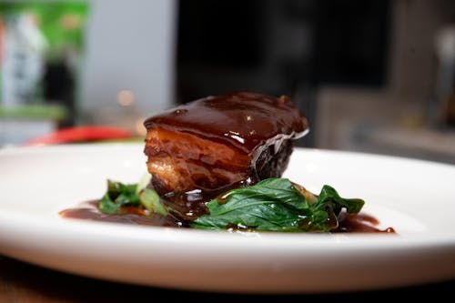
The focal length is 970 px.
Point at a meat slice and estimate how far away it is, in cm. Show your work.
Position in the image: (220, 146)
Edges: (149, 170), (304, 116)
Apparent span = √((304 − 149)² + (170 − 116)²) = 164 px
Actual span ≈ 7.8 cm
Distance = focal length × actual span ÷ apparent span = 970 × 7.8 ÷ 164 = 46.1 cm
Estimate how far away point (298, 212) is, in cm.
45.3
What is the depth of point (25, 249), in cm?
36.8
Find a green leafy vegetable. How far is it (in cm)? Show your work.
Position in the image: (278, 207)
Edges: (192, 224), (363, 202)
Apparent span = √((363 − 192)² + (224 − 202)²) = 172 px
Actual span ≈ 8.0 cm
Distance = focal length × actual span ÷ apparent span = 970 × 8.0 ÷ 172 = 45.1 cm
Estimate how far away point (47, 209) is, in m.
0.486
